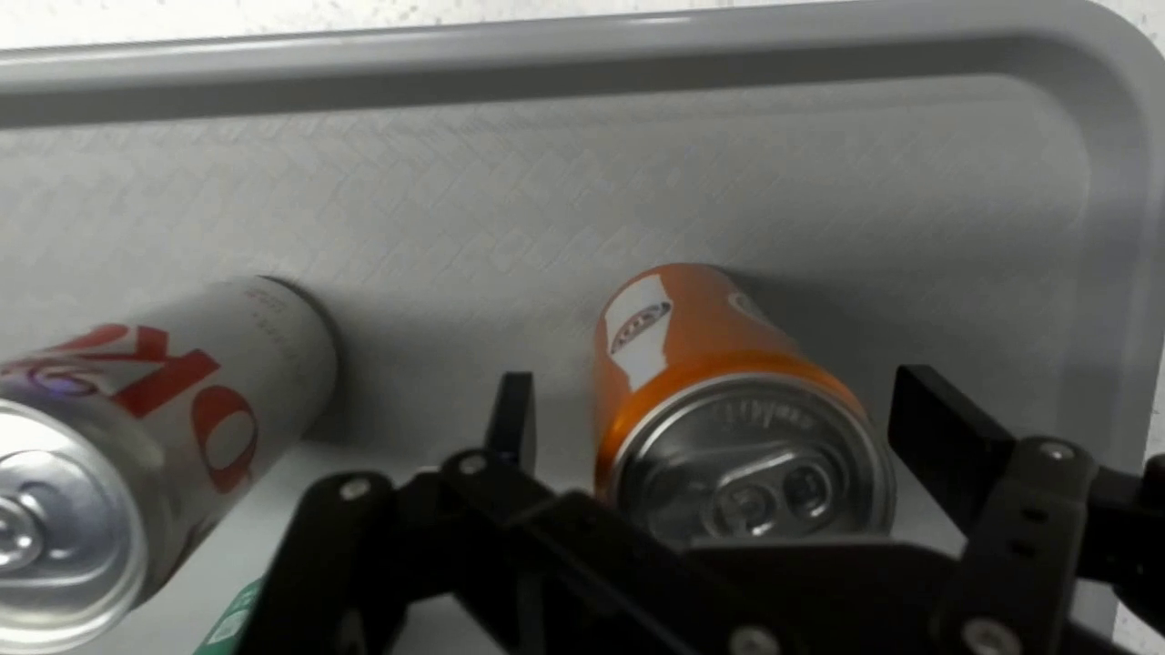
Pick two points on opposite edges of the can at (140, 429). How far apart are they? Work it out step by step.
True size ≈ 5.6 cm
Edges: (98, 325), (190, 553)
Size in pixels = √((190 − 98)² + (553 − 325)²) = 246 px
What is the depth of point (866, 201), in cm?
21.2
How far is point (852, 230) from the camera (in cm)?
21.4
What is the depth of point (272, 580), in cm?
8.6
